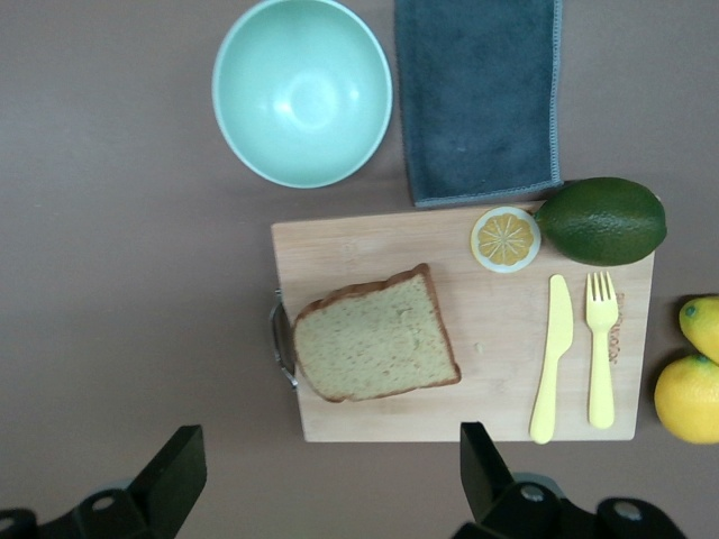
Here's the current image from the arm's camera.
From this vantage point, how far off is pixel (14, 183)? I'd estimate 16.6 inches.
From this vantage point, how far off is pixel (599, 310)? I'd estimate 14.8 inches.
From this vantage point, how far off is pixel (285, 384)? I'd estimate 17.9 inches.
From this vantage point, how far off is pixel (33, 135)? I'd estimate 15.9 inches.
